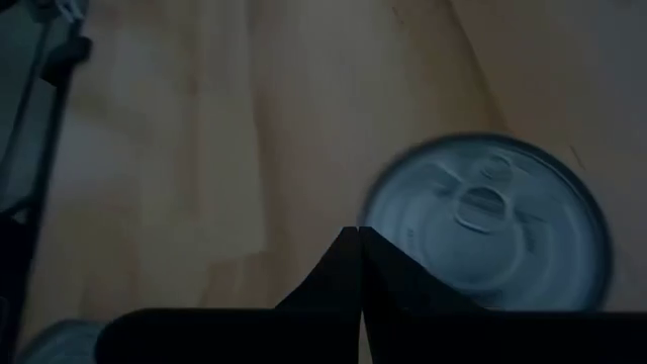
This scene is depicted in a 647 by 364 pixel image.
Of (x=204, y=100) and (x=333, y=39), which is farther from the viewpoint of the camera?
(x=204, y=100)

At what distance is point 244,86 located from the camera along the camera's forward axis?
9.14 inches

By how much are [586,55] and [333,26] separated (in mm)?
146

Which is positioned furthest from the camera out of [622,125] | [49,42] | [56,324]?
[49,42]

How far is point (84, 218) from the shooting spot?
0.779 ft

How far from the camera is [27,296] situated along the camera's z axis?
0.746 feet

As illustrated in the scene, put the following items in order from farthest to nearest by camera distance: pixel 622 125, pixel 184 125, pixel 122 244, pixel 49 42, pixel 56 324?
pixel 49 42, pixel 184 125, pixel 122 244, pixel 56 324, pixel 622 125

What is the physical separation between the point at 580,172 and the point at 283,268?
0.478ft

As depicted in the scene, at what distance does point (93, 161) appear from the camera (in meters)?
0.258

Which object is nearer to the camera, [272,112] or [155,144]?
[272,112]

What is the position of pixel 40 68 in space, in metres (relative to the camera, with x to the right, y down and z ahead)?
(-0.291, -0.118, 0.333)

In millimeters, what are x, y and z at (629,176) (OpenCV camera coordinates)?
(127, -3, 136)

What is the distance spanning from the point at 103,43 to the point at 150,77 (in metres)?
0.097

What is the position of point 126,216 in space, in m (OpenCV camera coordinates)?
(-0.136, 0.023, 0.224)

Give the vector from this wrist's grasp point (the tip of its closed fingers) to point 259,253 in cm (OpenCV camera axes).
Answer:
(-4.7, 2.0, 7.1)

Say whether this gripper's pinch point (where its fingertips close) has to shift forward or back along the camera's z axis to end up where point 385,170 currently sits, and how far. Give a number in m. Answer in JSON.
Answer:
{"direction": "forward", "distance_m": 0.064}

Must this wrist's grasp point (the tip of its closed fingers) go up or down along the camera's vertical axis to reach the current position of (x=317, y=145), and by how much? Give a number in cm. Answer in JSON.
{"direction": "up", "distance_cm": 4.1}

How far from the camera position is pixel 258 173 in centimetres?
20.0

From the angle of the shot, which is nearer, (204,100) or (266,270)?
(266,270)

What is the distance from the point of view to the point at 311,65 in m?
0.218

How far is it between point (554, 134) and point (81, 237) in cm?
29.8

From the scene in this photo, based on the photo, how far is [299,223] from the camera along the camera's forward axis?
7.03 inches

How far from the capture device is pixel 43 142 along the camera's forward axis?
0.292m

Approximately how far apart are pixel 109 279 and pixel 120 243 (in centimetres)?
2.3

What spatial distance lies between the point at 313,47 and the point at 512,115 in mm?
132

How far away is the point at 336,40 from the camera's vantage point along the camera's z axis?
0.219 metres

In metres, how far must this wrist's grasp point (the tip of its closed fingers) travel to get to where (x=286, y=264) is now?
0.075
